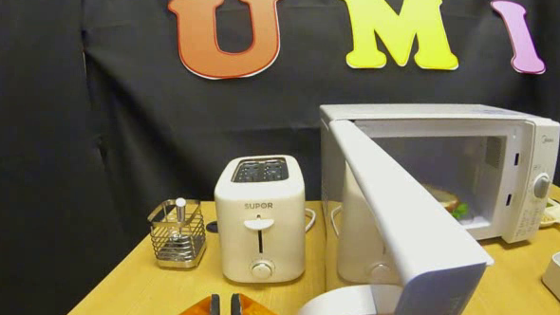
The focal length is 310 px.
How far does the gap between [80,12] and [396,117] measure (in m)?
0.85

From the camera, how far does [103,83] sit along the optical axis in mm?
723

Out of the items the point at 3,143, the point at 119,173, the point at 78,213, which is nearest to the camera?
the point at 3,143

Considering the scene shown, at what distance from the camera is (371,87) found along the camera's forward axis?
80.1cm

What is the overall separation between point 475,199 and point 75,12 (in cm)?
109.8

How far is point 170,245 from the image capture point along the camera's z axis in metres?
0.46

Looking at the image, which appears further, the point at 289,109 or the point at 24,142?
the point at 289,109

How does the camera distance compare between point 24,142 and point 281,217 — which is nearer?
point 281,217

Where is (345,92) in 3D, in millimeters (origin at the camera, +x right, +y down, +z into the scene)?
(181, -200, 800)

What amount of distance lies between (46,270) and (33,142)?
1.254 feet

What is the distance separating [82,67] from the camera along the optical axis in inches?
26.19

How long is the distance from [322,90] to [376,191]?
677 mm

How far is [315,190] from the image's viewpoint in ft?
2.72

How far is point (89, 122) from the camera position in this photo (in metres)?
0.70

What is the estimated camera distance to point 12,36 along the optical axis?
0.46m

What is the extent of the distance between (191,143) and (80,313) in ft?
1.84

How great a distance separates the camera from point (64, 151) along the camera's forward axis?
0.63 meters

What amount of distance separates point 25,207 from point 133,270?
0.37 meters

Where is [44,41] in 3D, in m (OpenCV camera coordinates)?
(-0.581, -0.351, 0.544)

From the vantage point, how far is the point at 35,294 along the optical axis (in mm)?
515

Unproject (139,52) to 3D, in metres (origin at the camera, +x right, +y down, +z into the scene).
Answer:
(-0.375, -0.334, 0.723)

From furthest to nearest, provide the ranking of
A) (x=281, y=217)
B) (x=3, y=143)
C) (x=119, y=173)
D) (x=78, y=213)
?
(x=119, y=173) → (x=78, y=213) → (x=3, y=143) → (x=281, y=217)

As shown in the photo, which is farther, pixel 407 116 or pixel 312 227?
pixel 312 227
